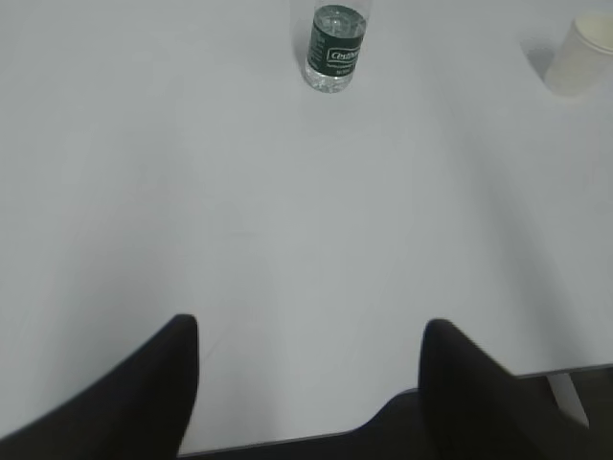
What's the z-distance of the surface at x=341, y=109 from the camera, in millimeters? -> Somewhere near 552 mm.
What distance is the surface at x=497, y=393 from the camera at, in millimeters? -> It's 84 mm away.
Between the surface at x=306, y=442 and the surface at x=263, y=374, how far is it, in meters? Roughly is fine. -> 0.06 m or so.
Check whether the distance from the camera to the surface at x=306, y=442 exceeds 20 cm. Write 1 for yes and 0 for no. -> 1
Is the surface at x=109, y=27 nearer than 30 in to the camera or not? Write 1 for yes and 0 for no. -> 1
